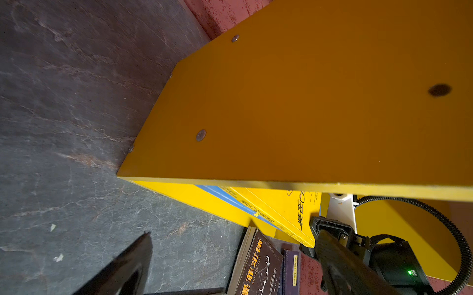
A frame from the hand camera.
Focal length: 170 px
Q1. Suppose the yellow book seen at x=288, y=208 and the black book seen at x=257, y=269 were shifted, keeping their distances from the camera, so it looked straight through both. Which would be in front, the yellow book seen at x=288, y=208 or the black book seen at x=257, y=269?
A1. The yellow book

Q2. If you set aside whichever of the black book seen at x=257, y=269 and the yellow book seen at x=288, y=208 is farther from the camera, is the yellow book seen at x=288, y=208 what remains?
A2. Yes

